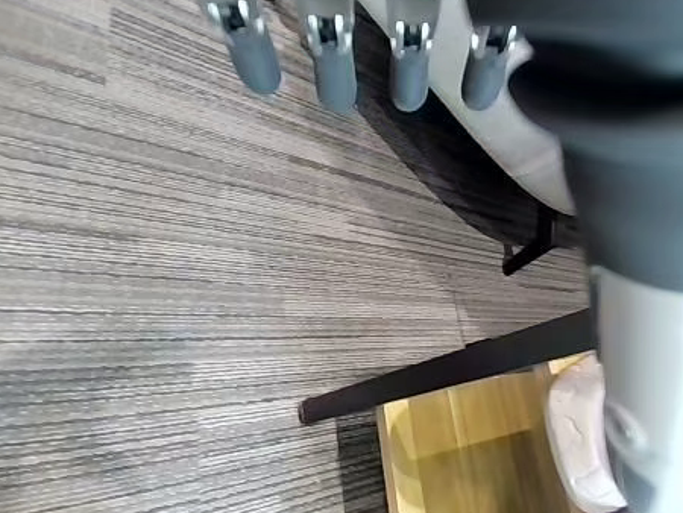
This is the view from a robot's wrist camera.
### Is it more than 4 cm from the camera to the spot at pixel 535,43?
Yep.

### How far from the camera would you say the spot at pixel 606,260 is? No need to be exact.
7 cm.

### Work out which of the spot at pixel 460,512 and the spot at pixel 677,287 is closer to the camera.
The spot at pixel 677,287.

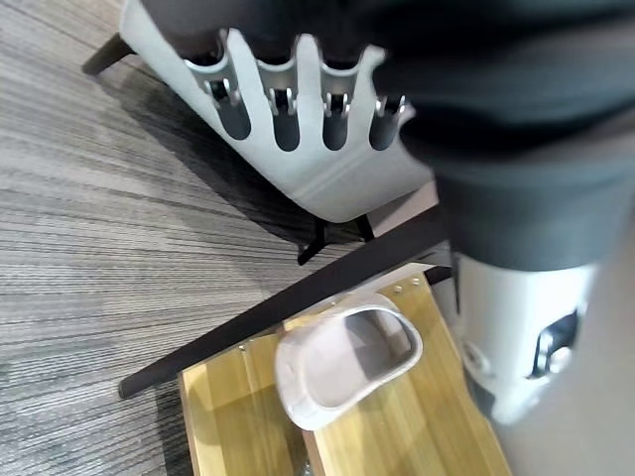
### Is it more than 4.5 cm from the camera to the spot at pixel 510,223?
Yep.

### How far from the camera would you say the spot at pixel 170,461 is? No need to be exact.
41 cm.

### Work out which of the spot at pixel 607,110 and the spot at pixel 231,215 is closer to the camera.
The spot at pixel 607,110.

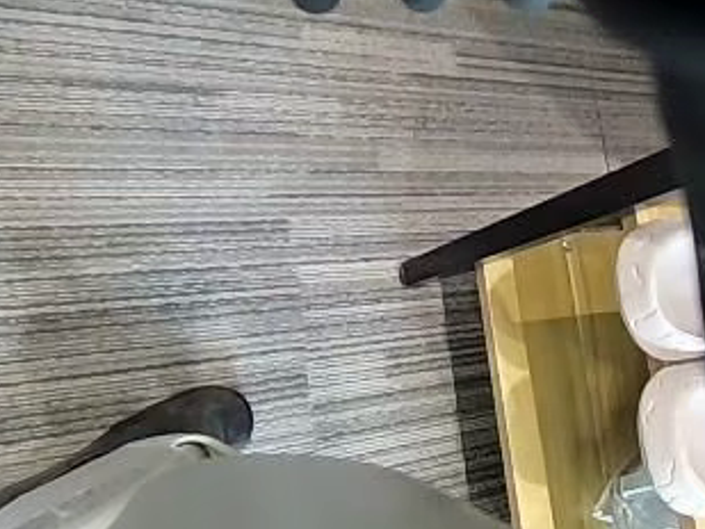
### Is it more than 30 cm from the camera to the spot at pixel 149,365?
Yep.

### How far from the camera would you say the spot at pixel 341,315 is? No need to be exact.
63 cm.

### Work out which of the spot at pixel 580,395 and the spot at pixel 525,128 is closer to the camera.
The spot at pixel 580,395.

